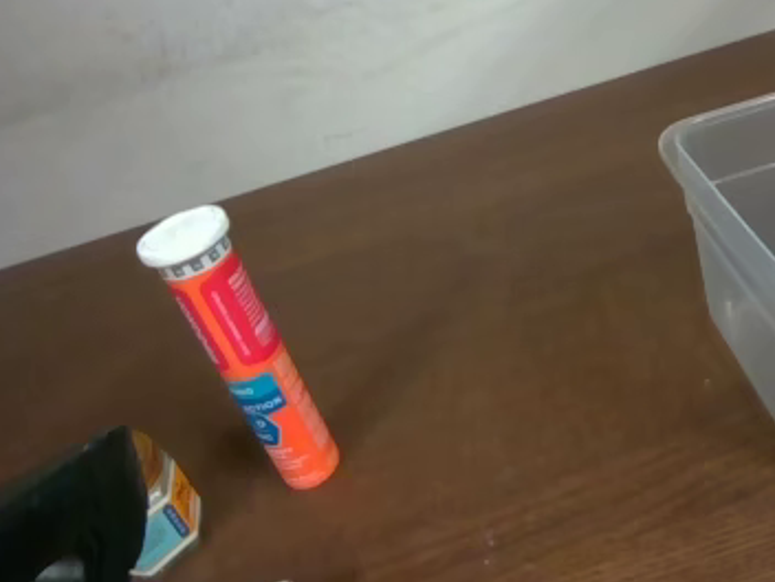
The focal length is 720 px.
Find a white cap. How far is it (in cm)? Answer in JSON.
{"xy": [188, 230], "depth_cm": 26.4}
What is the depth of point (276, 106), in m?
0.604
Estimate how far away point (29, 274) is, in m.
0.597
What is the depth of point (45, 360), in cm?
47.5
